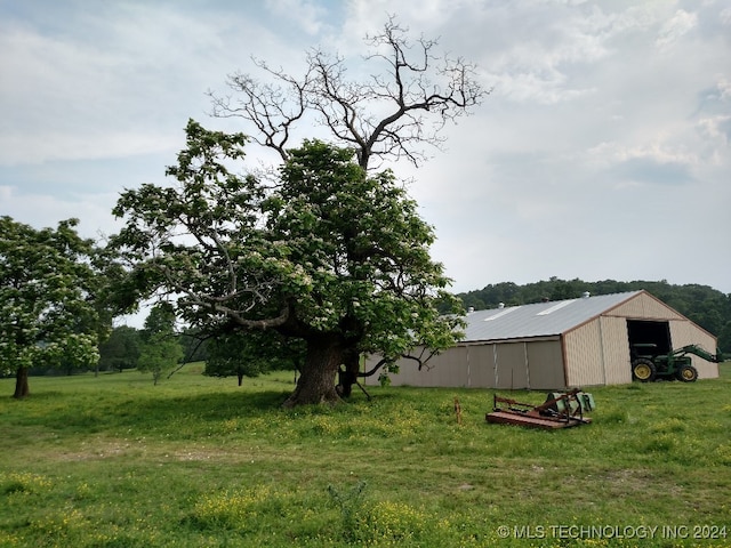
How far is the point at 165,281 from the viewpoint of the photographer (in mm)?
19734

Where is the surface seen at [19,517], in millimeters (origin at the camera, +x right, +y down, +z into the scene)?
(-5885, 4154, 8898)

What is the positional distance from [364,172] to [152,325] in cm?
2066

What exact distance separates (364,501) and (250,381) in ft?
171

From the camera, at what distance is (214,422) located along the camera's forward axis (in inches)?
753

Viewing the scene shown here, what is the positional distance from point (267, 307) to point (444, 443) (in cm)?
1122

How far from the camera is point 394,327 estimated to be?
2114 centimetres

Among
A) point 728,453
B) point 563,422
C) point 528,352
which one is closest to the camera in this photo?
point 728,453

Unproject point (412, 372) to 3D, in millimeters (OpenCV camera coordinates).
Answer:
(3834, 7991, 42250)

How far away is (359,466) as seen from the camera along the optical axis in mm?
12328

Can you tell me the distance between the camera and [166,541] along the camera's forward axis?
25.5 feet

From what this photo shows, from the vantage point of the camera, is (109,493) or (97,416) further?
(97,416)

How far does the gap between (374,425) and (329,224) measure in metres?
8.99

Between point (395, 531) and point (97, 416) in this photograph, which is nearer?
point (395, 531)

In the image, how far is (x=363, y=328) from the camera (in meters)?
22.6

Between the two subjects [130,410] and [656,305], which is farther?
[656,305]

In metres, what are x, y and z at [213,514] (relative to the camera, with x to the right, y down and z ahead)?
(-2.49, 3.92, 8.52)

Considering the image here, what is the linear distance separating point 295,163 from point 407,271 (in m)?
6.76

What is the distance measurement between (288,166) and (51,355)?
1268cm

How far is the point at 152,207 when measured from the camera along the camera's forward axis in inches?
775

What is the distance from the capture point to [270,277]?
2027cm

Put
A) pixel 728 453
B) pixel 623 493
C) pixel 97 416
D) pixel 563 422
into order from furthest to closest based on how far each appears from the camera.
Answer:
pixel 97 416, pixel 563 422, pixel 728 453, pixel 623 493

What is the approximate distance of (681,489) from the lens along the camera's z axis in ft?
31.8
